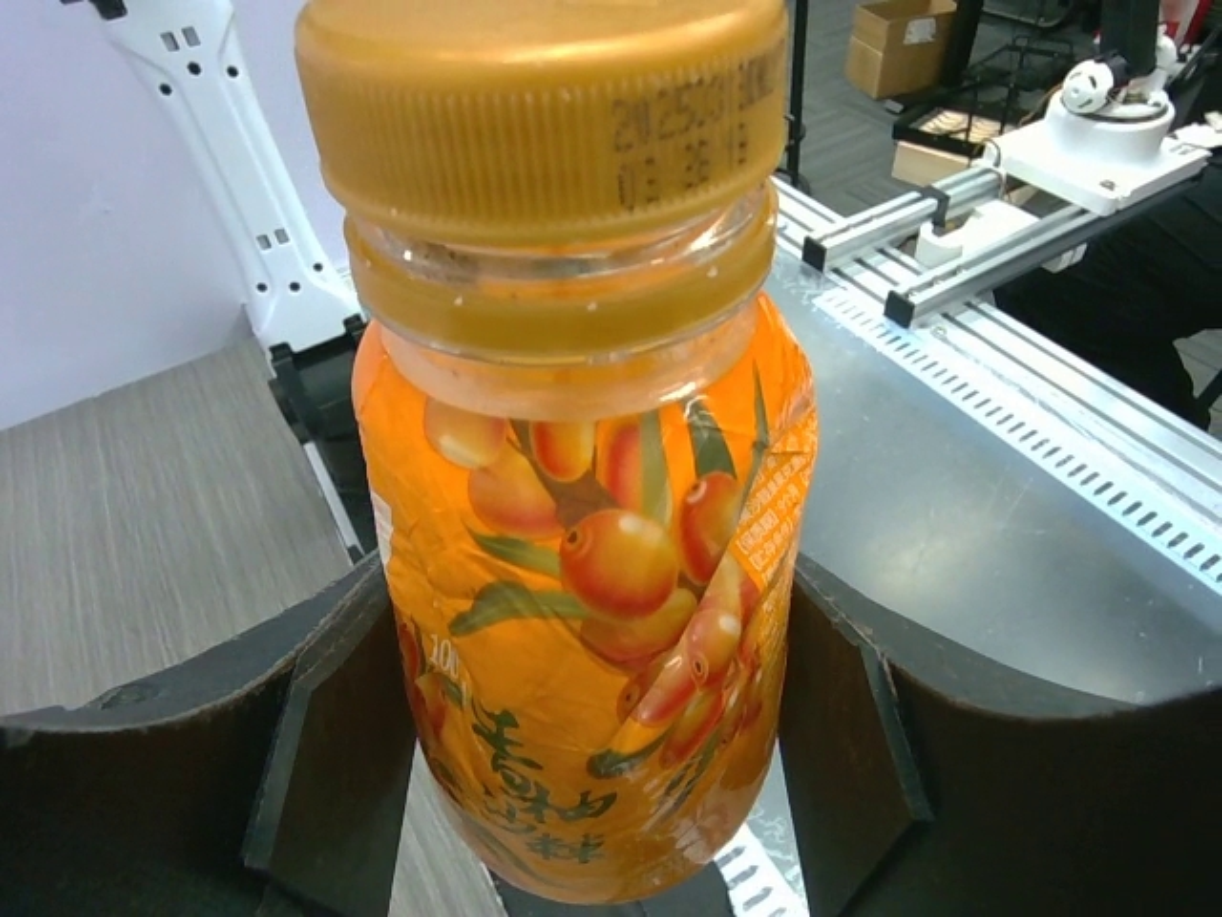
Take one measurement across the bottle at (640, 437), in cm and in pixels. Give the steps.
Real size ≈ 5.5 cm
Opposite edges: (367, 458), (817, 424)
Size in pixels = √((817 - 367)² + (458 - 424)²) = 451 px
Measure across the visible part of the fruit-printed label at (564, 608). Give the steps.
Real size ≈ 5.1 cm
Opposite edges: (399, 621), (787, 591)
Size in pixels = √((787 - 399)² + (621 - 591)²) = 389 px
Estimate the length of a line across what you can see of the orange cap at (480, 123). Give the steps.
Real size ≈ 4.1 cm
Opposite edges: (312, 123), (783, 123)
Size in pixels = 783 - 312 = 471 px
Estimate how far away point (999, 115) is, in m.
2.707
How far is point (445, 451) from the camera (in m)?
0.079
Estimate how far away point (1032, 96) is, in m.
2.851
